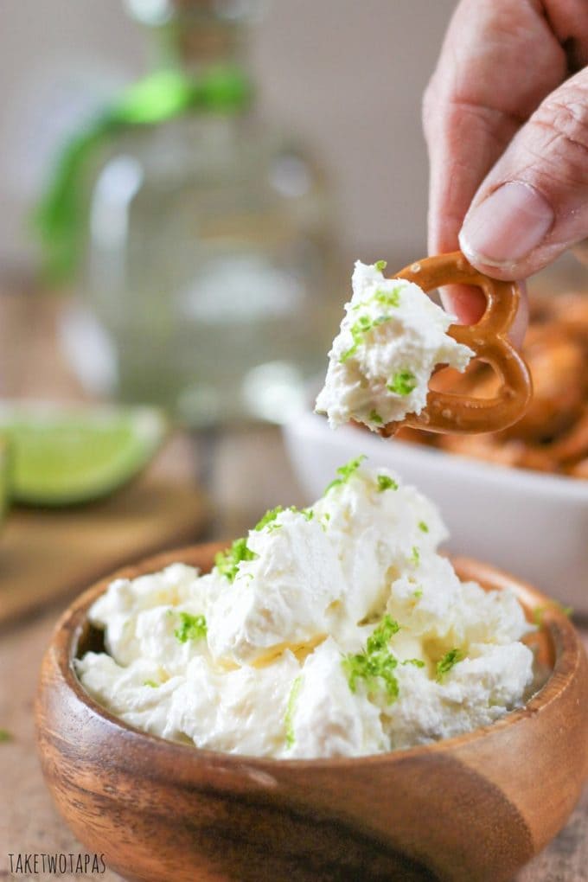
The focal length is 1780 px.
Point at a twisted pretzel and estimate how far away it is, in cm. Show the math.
Location: (483, 348)
Edge pixels: (460, 252), (478, 431)
Span in pixels = √((478 − 460)² + (431 − 252)²) = 180 px
Actual span ≈ 4.4 cm
Depth = focal length × actual span ÷ span in pixels = 1780 × 4.4 ÷ 180 = 43.5 cm
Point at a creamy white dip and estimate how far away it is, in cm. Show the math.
Location: (316, 634)
Edge pixels: (76, 662), (524, 616)
Span in pixels = √((524 − 76)² + (662 − 616)²) = 450 px
Actual span ≈ 10.5 cm
Depth = focal length × actual span ÷ span in pixels = 1780 × 10.5 ÷ 450 = 41.5 cm
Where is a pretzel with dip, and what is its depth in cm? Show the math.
Location: (421, 350)
Edge pixels: (329, 359), (513, 347)
Span in pixels = √((513 − 329)² + (359 − 347)²) = 184 px
Actual span ≈ 4.4 cm
Depth = focal length × actual span ÷ span in pixels = 1780 × 4.4 ÷ 184 = 42.6 cm
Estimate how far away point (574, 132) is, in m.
0.442
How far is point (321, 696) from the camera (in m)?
0.388
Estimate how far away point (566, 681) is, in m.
0.412
